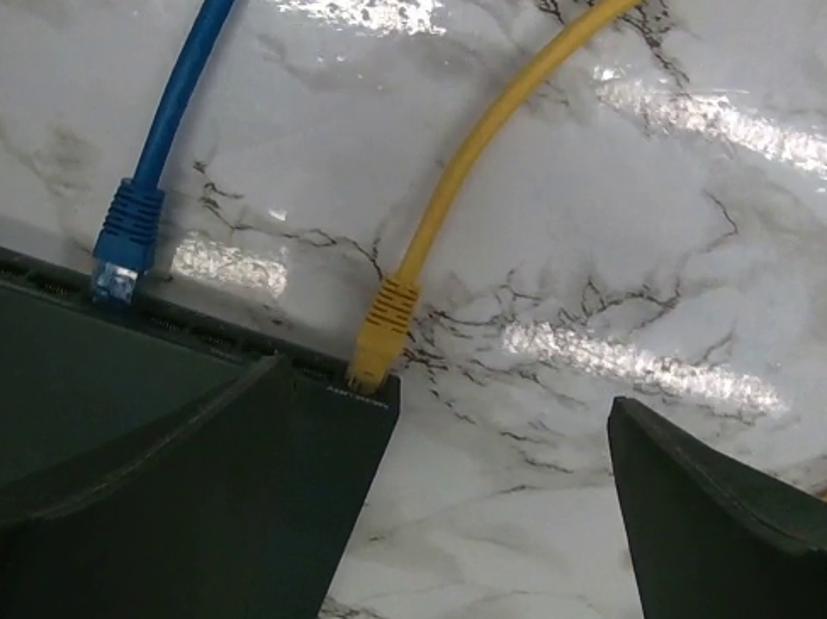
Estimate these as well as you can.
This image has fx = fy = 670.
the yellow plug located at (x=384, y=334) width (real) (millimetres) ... 13
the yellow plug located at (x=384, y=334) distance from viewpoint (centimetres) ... 19
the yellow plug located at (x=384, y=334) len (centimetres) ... 3
